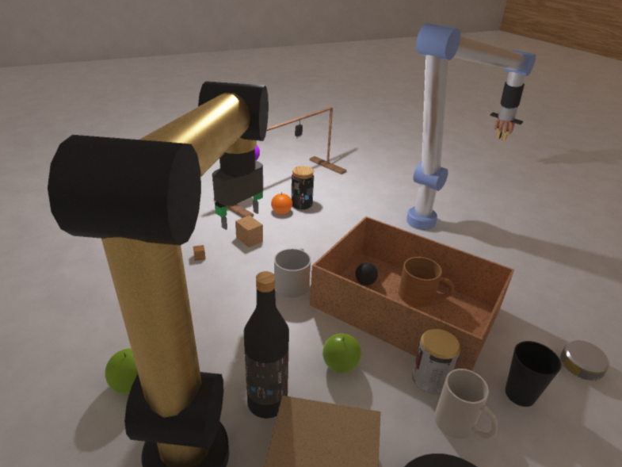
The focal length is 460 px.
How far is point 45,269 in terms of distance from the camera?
3.802ft

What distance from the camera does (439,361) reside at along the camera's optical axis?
2.769 ft

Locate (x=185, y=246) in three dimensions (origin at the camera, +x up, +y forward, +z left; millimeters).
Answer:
(-35, 1268, 347)

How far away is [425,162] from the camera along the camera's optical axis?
1277mm

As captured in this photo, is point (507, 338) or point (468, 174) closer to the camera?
point (507, 338)

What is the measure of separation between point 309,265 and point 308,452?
475mm

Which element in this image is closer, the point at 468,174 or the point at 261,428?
the point at 261,428

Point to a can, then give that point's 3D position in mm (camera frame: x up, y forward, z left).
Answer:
[435,360], at (-233, 845, -228)

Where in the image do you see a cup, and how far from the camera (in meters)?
(528, 380), 0.838 meters

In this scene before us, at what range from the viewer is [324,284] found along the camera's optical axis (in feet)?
3.39

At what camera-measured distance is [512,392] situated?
883 millimetres

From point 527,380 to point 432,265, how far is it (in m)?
0.35

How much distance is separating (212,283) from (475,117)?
65.35 inches

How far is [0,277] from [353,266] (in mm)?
882

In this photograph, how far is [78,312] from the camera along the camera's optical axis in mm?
1040

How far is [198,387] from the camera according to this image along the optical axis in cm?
65.3

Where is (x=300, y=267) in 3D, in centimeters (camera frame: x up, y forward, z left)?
(-8.6, 116.3, 2.6)

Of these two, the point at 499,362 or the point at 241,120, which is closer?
the point at 241,120

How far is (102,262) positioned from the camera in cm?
119.5

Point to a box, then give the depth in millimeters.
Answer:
(249, 231), 1246 millimeters

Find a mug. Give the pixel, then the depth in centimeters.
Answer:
[290,278], 108.0 centimeters
